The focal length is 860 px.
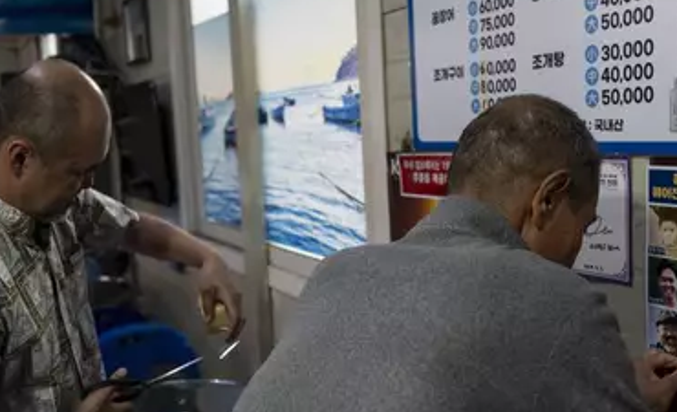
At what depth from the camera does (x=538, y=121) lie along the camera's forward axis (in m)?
1.08

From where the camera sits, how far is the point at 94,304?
425 cm

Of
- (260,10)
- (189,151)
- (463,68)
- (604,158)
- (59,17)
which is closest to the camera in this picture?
(604,158)

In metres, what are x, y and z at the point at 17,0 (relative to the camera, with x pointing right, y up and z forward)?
(-1.94, 1.24, 5.19)

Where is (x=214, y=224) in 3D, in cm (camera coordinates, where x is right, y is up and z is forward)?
(-54, -8, 371)

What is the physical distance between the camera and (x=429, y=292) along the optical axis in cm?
96

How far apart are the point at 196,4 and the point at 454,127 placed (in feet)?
7.41

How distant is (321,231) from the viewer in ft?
8.76

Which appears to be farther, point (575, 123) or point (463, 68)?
point (463, 68)

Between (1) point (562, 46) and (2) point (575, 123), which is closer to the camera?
(2) point (575, 123)

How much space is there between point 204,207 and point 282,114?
1.11 metres

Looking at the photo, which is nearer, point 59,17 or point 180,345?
point 180,345

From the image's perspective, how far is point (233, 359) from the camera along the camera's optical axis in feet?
11.1

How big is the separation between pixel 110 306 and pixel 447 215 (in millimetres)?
3449

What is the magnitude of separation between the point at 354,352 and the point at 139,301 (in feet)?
12.6

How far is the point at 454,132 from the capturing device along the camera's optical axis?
174 cm

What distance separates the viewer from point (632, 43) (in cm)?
131

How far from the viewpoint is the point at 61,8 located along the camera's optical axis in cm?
526

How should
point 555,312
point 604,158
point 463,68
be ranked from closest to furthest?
point 555,312, point 604,158, point 463,68

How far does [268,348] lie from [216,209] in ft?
2.80

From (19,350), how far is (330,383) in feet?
2.36

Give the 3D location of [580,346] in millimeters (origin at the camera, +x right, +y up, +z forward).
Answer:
(252, -147, 894)

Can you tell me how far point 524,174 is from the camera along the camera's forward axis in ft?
3.52
